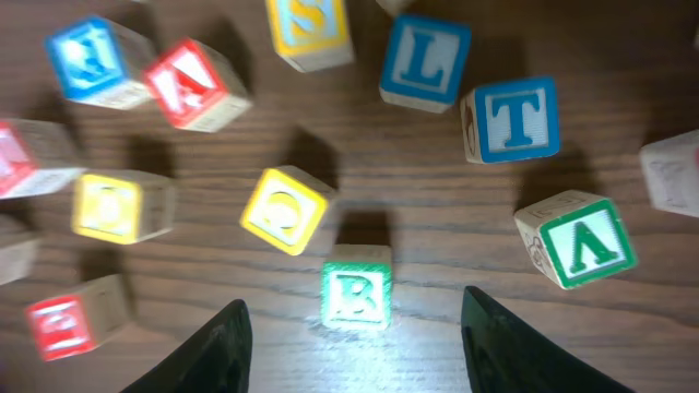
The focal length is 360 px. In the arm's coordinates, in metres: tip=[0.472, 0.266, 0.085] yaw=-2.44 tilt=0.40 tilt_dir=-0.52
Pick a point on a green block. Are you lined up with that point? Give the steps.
Green block: pixel (357, 283)
Where the gripper would land: (364, 269)
Offset right in the picture ≈ -0.004 m
Offset up in the picture ≈ -0.006 m
Picture right, in the arm's axes = (cos(yaw), sin(yaw)) = (cos(-2.44), sin(-2.44)) = (-0.764, -0.645)
Picture up, in the arm's axes = (-sin(yaw), cos(yaw)) = (0.645, -0.764)
Move = offset right × picture right + offset up × picture up = -0.004 × (-0.764, -0.645) + (-0.006) × (0.645, -0.764) = (-0.001, 0.007) m
Target = tip + move = (0.472, 0.266) + (-0.001, 0.007) = (0.471, 0.273) m
Length of the move = √((-0.001)² + 0.007²) = 0.007 m
Lined up (within 0.02 m)? 0.007 < 0.02, so yes
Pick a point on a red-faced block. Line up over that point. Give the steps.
Red-faced block: pixel (192, 81)
Where the gripper would land: (364, 269)
Offset right in the picture ≈ -0.076 m
Offset up in the picture ≈ 0.080 m
Picture right, in the arm's axes = (cos(yaw), sin(yaw)) = (cos(-2.44), sin(-2.44)) = (-0.764, -0.645)
Picture up, in the arm's axes = (-sin(yaw), cos(yaw)) = (0.645, -0.764)
Move = offset right × picture right + offset up × picture up = -0.076 × (-0.764, -0.645) + 0.080 × (0.645, -0.764) = (0.110, -0.012) m
Target = tip + move = (0.472, 0.266) + (0.110, -0.012) = (0.582, 0.254) m
Length of the move = √(0.110² + (-0.012)²) = 0.111 m
Lined up before moving (within 0.02 m)? 0.111 ≥ 0.02, so no
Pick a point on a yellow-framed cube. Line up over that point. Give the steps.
Yellow-framed cube: pixel (287, 206)
Where the gripper would land: (364, 269)
Offset right in the picture ≈ -0.034 m
Offset up in the picture ≈ 0.026 m
Picture right, in the arm's axes = (cos(yaw), sin(yaw)) = (cos(-2.44), sin(-2.44)) = (-0.764, -0.645)
Picture up, in the arm's axes = (-sin(yaw), cos(yaw)) = (0.645, -0.764)
Move = offset right × picture right + offset up × picture up = -0.034 × (-0.764, -0.645) + 0.026 × (0.645, -0.764) = (0.043, 0.002) m
Target = tip + move = (0.472, 0.266) + (0.043, 0.002) = (0.515, 0.268) m
Length of the move = √(0.043² + 0.002²) = 0.043 m
Lined up before moving (within 0.02 m)? 0.043 ≥ 0.02, so no
